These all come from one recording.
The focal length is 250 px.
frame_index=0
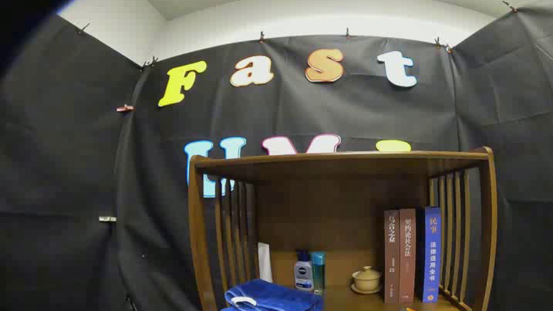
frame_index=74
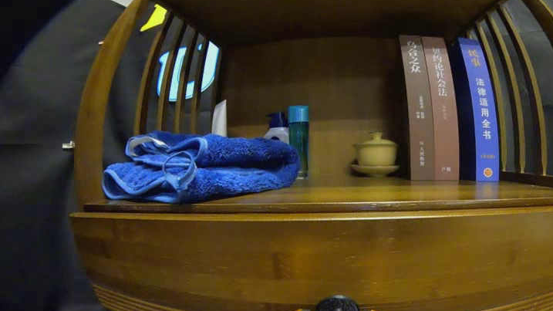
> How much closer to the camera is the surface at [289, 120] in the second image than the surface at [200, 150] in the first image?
767 millimeters
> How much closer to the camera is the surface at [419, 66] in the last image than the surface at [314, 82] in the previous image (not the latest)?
884 millimeters
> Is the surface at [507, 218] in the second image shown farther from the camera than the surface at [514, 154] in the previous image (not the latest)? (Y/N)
N
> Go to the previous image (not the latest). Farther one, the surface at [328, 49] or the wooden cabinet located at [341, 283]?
The surface at [328, 49]
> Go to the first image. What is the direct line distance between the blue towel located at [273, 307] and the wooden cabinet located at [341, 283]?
331 millimeters
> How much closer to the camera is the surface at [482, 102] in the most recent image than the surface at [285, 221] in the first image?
470 millimeters
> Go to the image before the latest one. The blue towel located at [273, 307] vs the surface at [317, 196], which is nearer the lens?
The blue towel located at [273, 307]
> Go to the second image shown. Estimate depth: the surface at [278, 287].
132 millimeters
